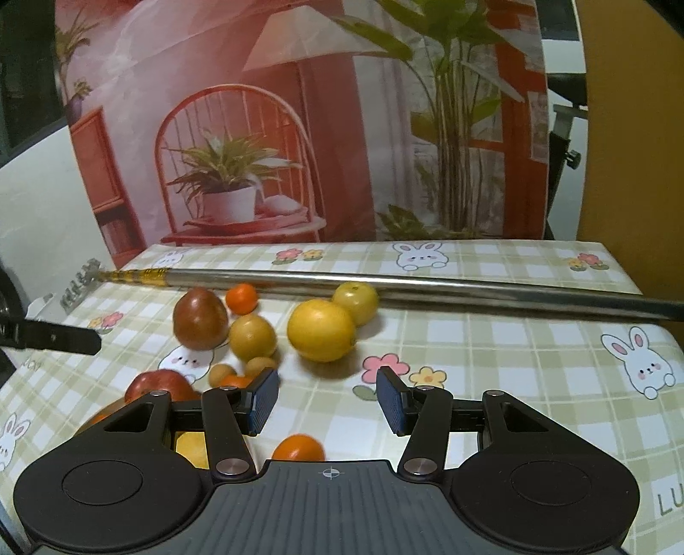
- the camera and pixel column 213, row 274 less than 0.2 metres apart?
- No
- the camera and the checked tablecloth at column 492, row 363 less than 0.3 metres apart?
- Yes
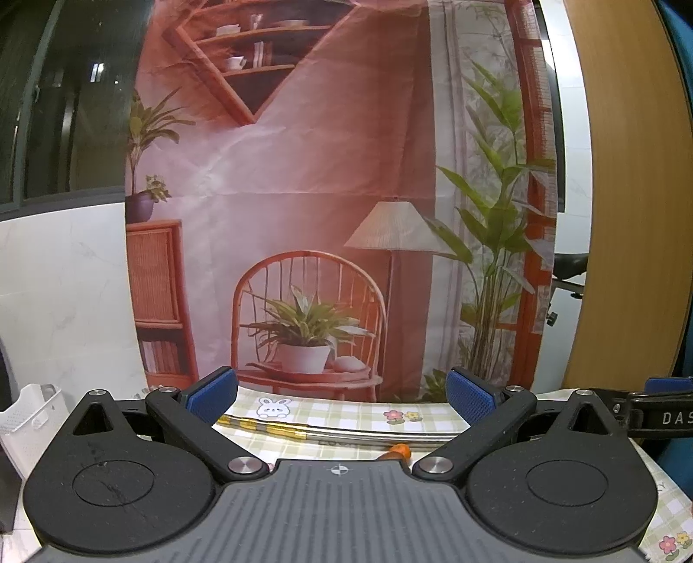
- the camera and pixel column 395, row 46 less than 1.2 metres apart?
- Yes
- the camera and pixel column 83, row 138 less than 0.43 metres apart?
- No
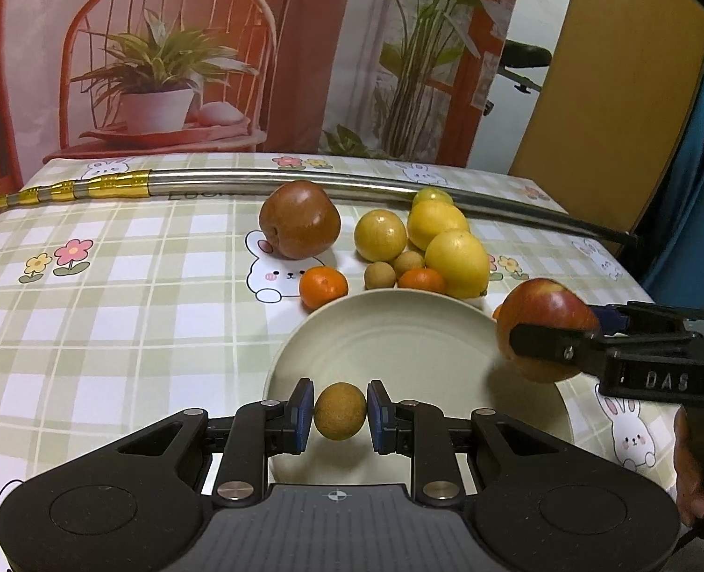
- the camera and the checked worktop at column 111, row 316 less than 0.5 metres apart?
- Yes
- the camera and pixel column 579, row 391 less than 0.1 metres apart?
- No
